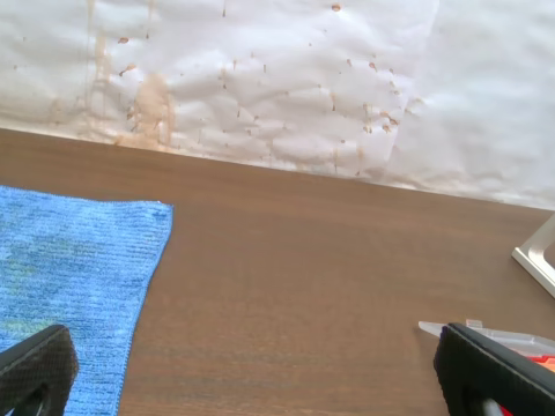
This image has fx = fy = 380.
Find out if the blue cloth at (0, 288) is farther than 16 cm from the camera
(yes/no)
Yes
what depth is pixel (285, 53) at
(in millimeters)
Around 554 mm.
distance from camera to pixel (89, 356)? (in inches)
I'd say 10.1 in.
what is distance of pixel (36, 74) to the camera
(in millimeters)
Maybe 526 mm.
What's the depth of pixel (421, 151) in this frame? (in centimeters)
64.6 cm.
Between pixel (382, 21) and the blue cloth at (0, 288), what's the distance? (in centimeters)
Best guess: 56.6 cm.
